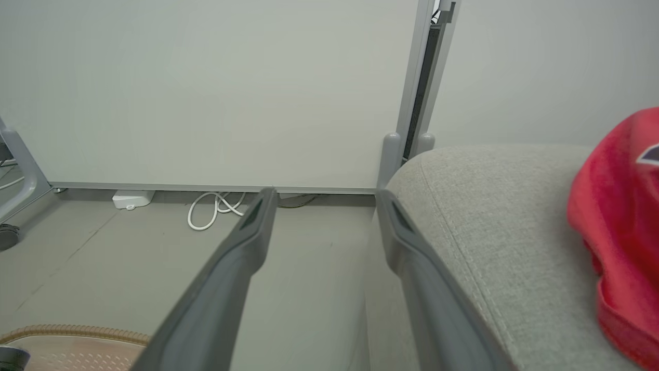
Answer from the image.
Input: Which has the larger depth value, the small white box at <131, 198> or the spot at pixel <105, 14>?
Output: The small white box at <131, 198>.
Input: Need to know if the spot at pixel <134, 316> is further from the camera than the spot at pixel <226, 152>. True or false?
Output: False.
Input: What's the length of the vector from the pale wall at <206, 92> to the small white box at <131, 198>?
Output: 41 cm.
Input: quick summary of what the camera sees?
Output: Two grey gripper fingers point toward white panels, with a grey upholstered seat holding red fabric on the right and a basket at the lower left.
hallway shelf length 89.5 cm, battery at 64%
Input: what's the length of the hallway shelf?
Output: 89.5 cm
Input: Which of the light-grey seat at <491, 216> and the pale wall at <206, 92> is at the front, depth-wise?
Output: The light-grey seat.
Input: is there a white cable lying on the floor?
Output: Yes, near the panel.
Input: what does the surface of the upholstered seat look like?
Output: It has a lightly flecked, woven-looking grey fabric with a visible seam.
